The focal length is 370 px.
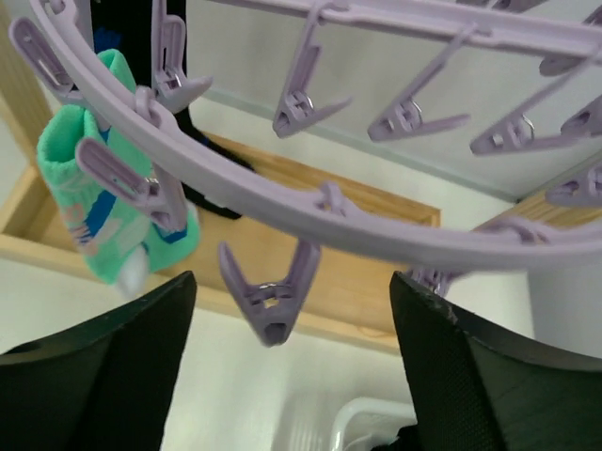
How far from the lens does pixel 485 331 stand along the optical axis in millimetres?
88

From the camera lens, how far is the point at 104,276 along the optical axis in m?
0.31

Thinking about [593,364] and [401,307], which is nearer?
[593,364]

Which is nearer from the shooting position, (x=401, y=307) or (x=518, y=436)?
(x=518, y=436)

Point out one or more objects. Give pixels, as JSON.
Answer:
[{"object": "hanger", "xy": [376, 223]}]

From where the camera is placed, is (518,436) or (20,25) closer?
(518,436)

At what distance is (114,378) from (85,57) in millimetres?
103

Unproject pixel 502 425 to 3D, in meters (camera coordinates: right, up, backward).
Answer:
(0.038, -0.037, -0.069)

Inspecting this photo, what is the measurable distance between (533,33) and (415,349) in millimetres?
155

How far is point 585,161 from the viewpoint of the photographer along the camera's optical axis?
644mm

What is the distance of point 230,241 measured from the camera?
524 mm

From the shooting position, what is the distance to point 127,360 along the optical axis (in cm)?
8.9

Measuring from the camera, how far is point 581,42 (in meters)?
0.17

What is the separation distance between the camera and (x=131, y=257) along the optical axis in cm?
33.7

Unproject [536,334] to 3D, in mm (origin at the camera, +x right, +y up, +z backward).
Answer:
(430, -193, -665)

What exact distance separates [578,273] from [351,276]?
15.95 inches

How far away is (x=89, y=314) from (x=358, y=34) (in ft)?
1.66

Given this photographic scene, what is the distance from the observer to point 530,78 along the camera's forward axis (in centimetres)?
52.5
